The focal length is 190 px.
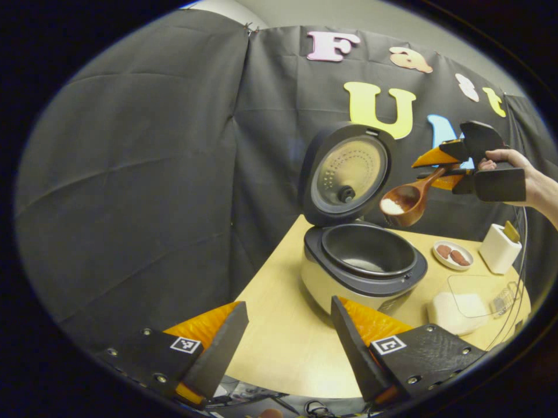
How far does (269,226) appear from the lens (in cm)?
95.5

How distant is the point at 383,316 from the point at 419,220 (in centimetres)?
86.6

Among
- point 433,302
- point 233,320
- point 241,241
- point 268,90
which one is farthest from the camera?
point 241,241

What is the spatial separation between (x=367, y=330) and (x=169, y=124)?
0.763 meters

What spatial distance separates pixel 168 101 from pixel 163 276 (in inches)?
29.63

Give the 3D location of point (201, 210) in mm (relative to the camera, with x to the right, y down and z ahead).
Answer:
(-322, 5, 724)

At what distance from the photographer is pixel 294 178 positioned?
0.844 meters

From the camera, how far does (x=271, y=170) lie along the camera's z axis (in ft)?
2.833

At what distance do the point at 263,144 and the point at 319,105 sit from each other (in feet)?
1.109

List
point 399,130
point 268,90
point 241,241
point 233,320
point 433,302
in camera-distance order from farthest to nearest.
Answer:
point 241,241
point 268,90
point 399,130
point 433,302
point 233,320

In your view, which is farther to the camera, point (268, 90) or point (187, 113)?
point (268, 90)

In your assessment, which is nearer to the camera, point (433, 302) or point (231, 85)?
point (433, 302)

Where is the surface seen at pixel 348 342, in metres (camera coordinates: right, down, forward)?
(0.039, 0.089, 0.077)

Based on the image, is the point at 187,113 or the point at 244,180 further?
the point at 244,180

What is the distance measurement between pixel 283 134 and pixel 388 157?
54.0 cm

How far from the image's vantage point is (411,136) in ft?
2.022

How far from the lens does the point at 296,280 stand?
0.464 meters

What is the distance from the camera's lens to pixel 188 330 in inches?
3.18

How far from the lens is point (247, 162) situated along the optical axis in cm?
85.1

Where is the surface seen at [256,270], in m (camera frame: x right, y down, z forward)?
(-0.146, 0.432, 1.085)

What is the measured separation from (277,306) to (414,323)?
343 millimetres

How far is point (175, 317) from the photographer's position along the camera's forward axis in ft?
2.010

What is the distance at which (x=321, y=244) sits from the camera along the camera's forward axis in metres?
0.366
